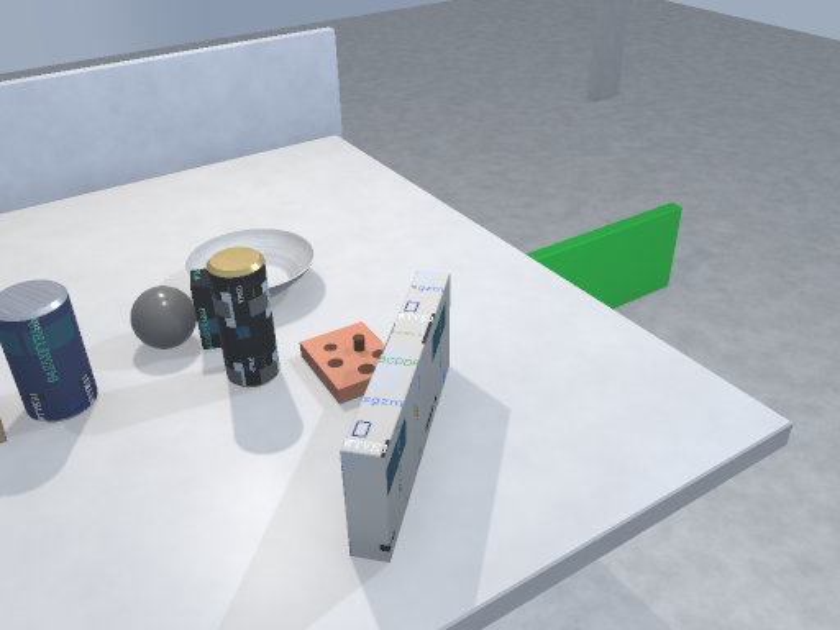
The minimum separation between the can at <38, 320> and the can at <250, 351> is 124 mm.
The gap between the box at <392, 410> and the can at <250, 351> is 134 mm.
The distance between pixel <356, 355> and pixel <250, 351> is 106 mm.
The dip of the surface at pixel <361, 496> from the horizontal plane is 90 degrees.
